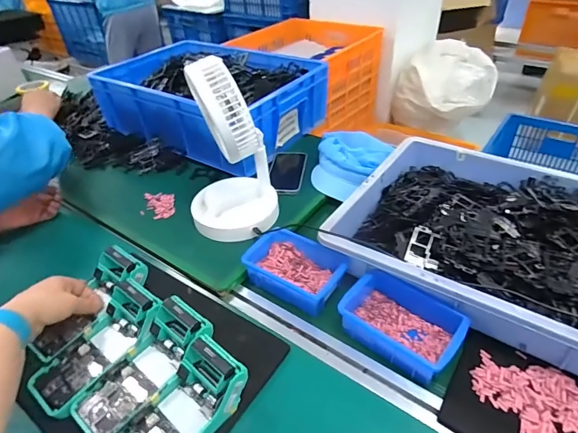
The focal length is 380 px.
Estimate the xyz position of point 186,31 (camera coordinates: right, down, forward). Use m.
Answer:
(-0.522, -0.947, 1.956)

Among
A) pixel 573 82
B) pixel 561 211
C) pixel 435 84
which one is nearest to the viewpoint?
pixel 561 211

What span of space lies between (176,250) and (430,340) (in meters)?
0.436

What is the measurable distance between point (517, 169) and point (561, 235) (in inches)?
7.72

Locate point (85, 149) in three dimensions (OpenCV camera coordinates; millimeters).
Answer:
(-483, -160, 912)

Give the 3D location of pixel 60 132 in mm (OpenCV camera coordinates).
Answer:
(-439, -161, 737)

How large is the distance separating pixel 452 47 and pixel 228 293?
1.318 meters

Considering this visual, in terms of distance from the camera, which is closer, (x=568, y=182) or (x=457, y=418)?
(x=457, y=418)

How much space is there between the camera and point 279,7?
5.177 feet

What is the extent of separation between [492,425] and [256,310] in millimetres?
332

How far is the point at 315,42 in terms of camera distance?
5.274 feet

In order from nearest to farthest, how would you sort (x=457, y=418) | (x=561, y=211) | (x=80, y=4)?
1. (x=457, y=418)
2. (x=561, y=211)
3. (x=80, y=4)

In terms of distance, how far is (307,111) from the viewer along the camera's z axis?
0.899 m

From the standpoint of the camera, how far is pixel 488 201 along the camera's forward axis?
673mm

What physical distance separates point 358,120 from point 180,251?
1131 mm

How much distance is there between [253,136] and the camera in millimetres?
574

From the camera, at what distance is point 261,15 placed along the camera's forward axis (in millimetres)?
1652

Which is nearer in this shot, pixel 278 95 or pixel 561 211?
pixel 561 211

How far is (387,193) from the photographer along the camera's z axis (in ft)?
2.323

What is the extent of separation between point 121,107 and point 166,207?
1.130 ft

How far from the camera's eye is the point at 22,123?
66.5 centimetres

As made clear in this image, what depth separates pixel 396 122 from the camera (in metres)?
1.658

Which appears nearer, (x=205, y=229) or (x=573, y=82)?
(x=205, y=229)
